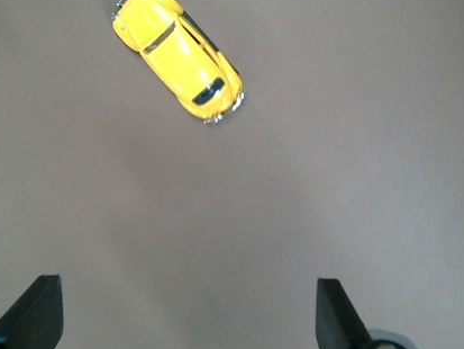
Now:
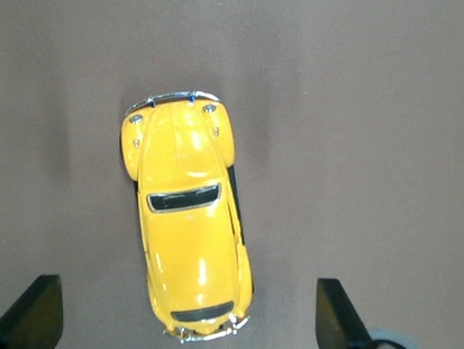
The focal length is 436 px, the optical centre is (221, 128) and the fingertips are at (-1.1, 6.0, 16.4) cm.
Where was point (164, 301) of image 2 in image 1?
[185, 97]
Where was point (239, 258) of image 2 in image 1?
[212, 54]
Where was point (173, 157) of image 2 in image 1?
[143, 22]
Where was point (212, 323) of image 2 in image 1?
[222, 97]
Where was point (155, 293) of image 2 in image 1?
[179, 96]
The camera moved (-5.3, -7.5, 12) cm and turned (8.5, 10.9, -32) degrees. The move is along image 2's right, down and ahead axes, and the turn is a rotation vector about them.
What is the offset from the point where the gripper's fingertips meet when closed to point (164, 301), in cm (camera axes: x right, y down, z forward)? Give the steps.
Same point in image 1: (185, 97)
Lens distortion: small
Without the rotation = (185, 97) rotated by (-8.5, -10.9, 32) degrees = (109, 121)
Disparity in y = 121 - 301 = -180 px
Pixels from centre = 121 - 128 = -7 px
Depth = (focal length · move down - pixels from centre · move ahead) / disparity = (436 · (-7.5) - (-7) · 12) / (-180) = (-3270 - (-84)) / (-180) = -3186 / (-180) = 17.7 cm
Right of the camera = (x - centre x) · depth / focal length = (164 - 221) · 17.7 / 436 = -2.3 cm
Down from the camera = (y - centre y) · depth / focal length = (301 - 128) · 17.7 / 436 = 7.0 cm
Offset = (right, down, depth) - fingertips = (-2.3, 7.0, 17.7) - (-1.1, 6.0, 16.4) = (-1.2, 1.0, 1.3) cm
Would the fingertips close on that exact spot? maybe
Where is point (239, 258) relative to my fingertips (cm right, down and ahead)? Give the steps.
Same point in image 1: (212, 54)
Lens distortion: small
Without the rotation = (212, 54) rotated by (-8.5, -10.9, 32) degrees = (156, 99)
Disparity in y = 99 - 258 = -159 px
Pixels from centre = 99 - 128 = -29 px
Depth = (focal length · move down - pixels from centre · move ahead) / disparity = (436 · (-7.5) - (-29) · 12) / (-159) = (-3270 - (-348)) / (-159) = -2922 / (-159) = 18.4 cm
Right of the camera = (x - centre x) · depth / focal length = (239 - 221) · 18.4 / 436 = 0.8 cm
Down from the camera = (y - centre y) · depth / focal length = (258 - 128) · 18.4 / 436 = 5.5 cm
Offset = (right, down, depth) - fingertips = (0.8, 5.5, 18.4) - (-1.1, 6.0, 16.4) = (1.9, -0.5, 2.0) cm
Would the fingertips close on that exact spot? no
